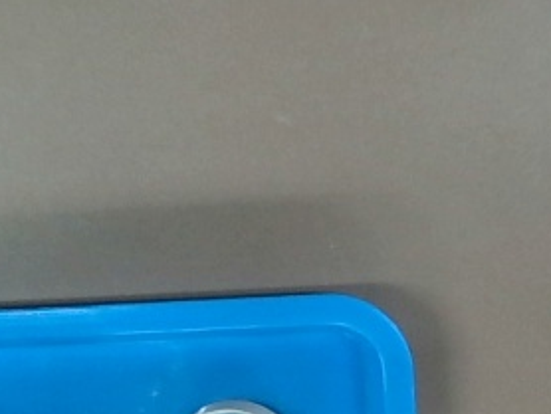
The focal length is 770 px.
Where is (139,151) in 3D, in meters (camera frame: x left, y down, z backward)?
(0.064, -0.027, -0.385)

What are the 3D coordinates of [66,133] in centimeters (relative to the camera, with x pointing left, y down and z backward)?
(9.9, -3.6, -39.0)

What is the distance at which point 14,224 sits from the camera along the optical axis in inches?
15.72

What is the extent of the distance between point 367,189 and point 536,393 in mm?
130

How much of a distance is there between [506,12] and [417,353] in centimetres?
16.9

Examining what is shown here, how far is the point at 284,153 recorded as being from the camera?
372mm

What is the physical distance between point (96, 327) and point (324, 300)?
0.105 metres

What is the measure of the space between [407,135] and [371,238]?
0.052 m

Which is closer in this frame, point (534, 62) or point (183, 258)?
point (534, 62)

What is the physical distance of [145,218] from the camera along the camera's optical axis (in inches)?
15.25

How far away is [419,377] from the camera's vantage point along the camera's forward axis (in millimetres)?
371

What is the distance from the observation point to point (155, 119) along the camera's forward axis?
0.382 meters

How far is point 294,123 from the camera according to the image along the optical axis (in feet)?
1.214

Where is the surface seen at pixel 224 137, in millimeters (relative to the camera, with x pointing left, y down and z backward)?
(23, -33, -377)

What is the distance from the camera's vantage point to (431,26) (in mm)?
354

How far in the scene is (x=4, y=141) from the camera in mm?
396

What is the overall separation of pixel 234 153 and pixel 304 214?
1.75 inches

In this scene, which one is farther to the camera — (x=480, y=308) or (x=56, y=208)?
(x=56, y=208)

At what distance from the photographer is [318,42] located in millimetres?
364

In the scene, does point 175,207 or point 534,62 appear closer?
point 534,62
